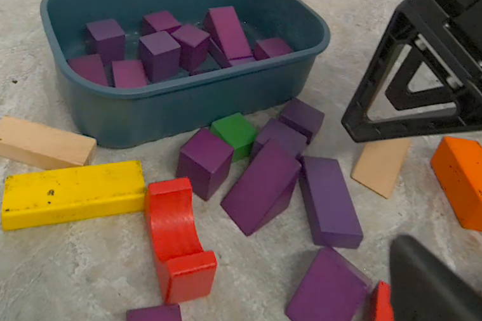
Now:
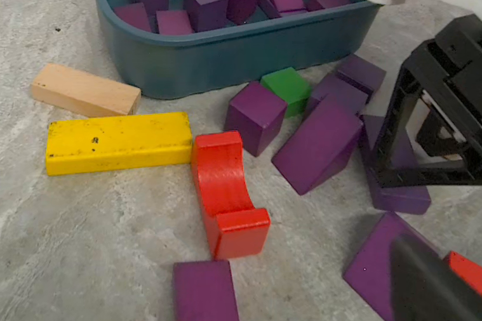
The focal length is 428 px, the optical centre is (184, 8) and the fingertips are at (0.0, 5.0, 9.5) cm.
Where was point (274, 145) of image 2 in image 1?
[223, 189]
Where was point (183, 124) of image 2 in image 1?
[136, 172]
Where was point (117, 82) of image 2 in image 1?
[73, 133]
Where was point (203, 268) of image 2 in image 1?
[155, 313]
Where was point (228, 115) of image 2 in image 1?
[180, 162]
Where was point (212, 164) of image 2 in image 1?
[164, 210]
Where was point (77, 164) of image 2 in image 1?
[32, 217]
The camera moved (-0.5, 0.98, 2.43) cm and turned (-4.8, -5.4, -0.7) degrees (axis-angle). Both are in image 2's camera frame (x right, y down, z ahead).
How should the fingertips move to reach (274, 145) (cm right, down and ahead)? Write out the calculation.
In image 1: (223, 189)
Lens distortion: small
Without the rotation = (223, 189) rotated by (4.8, 5.4, 0.7) degrees = (260, 151)
Parallax in x = 260 − 274 = -14 px
Pixels from centre = 260 − 184 = 76 px
Depth = (focal length × move right − pixels from centre × move ahead) ÷ parallax = (428 × (-0.5) − 76 × 2.43) ÷ (-14) = (-214 − 184.68) ÷ (-14) = -398.68 ÷ (-14) = 28.5 cm
Right of the camera ≈ 6.0 cm
Down from the camera ≈ 8.6 cm
Offset = (right, down, depth) − fingertips = (6.0, 8.6, 28.5) − (0.0, 5.0, 9.5) = (6.0, 3.6, 19.0) cm
Between the fingers? no
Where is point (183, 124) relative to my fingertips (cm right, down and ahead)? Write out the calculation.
In image 1: (136, 172)
Lens distortion: small
Without the rotation = (136, 172) rotated by (4.8, 5.4, 0.7) degrees = (176, 131)
Parallax in x = 176 − 183 = -7 px, too small to triangulate
Estimated depth ≈ 27.9 cm
Right of the camera ≈ -0.1 cm
Down from the camera ≈ 7.1 cm
Offset = (right, down, depth) − fingertips = (-0.1, 7.1, 27.9) − (0.0, 5.0, 9.5) = (-0.1, 2.1, 18.4) cm
Between the fingers? no
